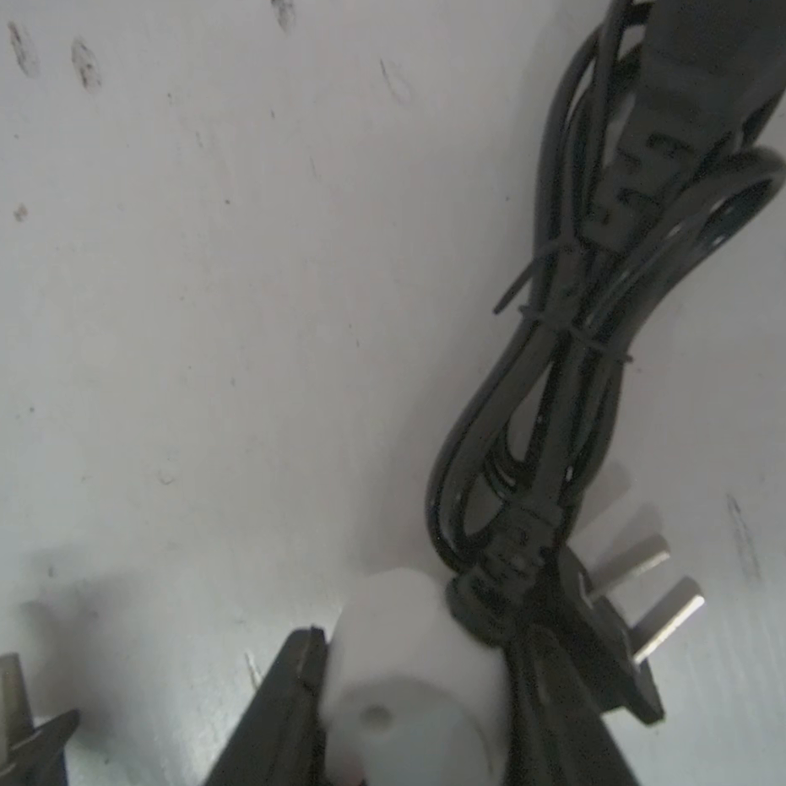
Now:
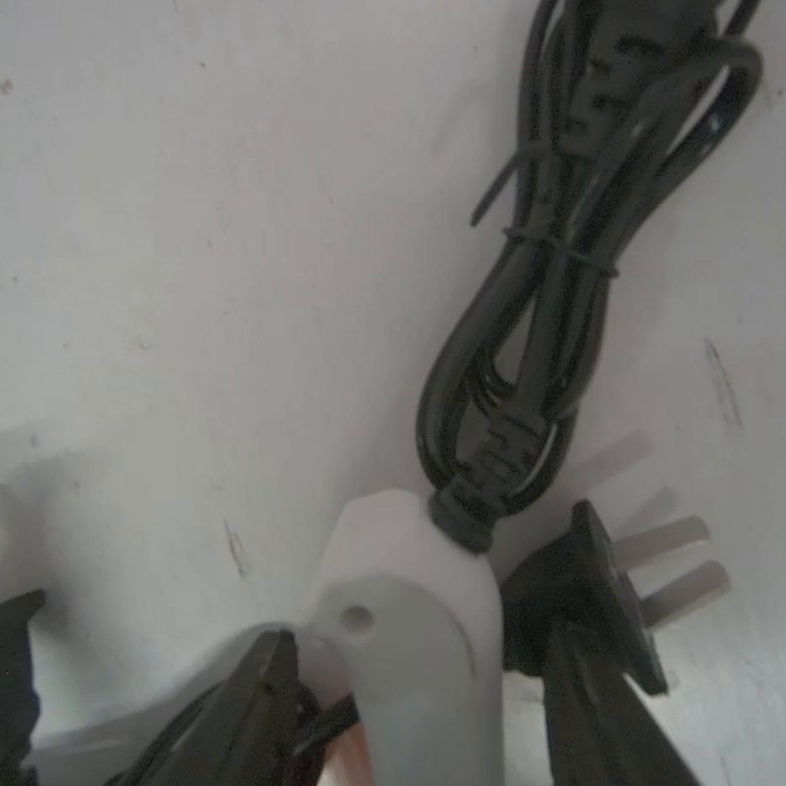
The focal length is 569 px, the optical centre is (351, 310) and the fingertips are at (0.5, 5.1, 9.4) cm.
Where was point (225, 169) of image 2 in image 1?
[247, 302]
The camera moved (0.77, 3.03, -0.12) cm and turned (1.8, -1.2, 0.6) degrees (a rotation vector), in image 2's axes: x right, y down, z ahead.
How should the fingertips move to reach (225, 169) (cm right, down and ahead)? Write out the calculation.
Match in image 1: (247, 302)
Lens distortion: small
With the camera's turn undone = (247, 302) rotated by (-1.8, 1.2, -0.6) degrees = (259, 321)
Shift in y = 321 - 169 = 152 px
Pixels from centre = 321 - 310 = 11 px
Depth = (focal length · move down - pixels from centre · move ahead) / shift = (569 · 3.03 - 11 · (-0.12)) / 152 = (1724.07 - (-1.32)) / 152 = 1725.39 / 152 = 11.4 cm
Right of the camera ≈ -2.5 cm
Down from the camera ≈ -2.6 cm
From the fingertips = (right, down, depth) - fingertips = (-2.5, -2.6, 11.4) - (0.5, 5.1, 9.4) = (-3.0, -7.7, 2.0) cm
Between the fingers? no
